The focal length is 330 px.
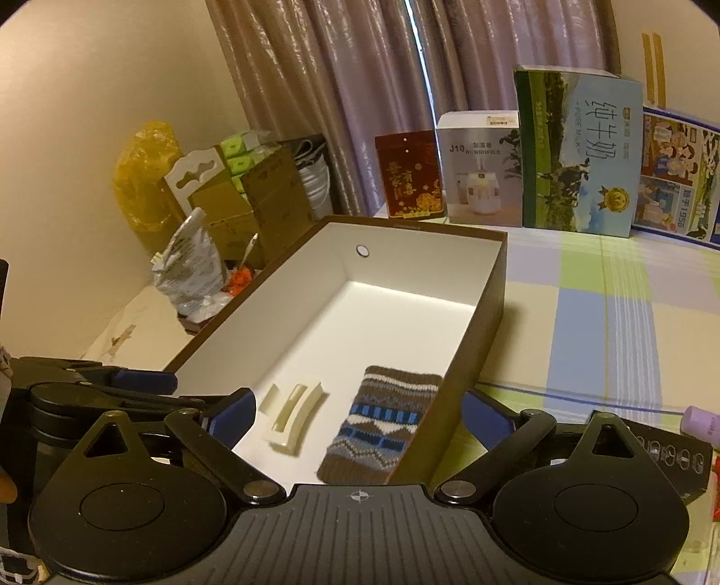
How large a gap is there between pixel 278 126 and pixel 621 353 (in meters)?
1.83

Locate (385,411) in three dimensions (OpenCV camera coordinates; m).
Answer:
(0.023, 0.096, 0.308)

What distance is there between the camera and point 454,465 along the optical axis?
27.7 centimetres

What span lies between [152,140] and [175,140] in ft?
0.35

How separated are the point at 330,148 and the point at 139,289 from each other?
3.744 feet

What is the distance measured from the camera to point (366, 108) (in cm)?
133.4

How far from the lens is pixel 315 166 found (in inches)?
54.11

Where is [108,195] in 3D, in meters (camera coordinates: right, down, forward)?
(-1.114, -0.505, 1.109)

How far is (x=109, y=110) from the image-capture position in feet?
3.19

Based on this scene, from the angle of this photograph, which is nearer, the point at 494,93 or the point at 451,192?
the point at 451,192

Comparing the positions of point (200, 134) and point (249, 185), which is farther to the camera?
point (200, 134)

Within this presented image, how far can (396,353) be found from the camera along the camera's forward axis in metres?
0.39

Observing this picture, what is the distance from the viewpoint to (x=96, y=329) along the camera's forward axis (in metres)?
1.18

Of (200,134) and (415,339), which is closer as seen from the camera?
(415,339)

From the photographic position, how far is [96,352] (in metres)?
1.09

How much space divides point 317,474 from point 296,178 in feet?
4.11

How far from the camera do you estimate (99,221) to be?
1.11 m
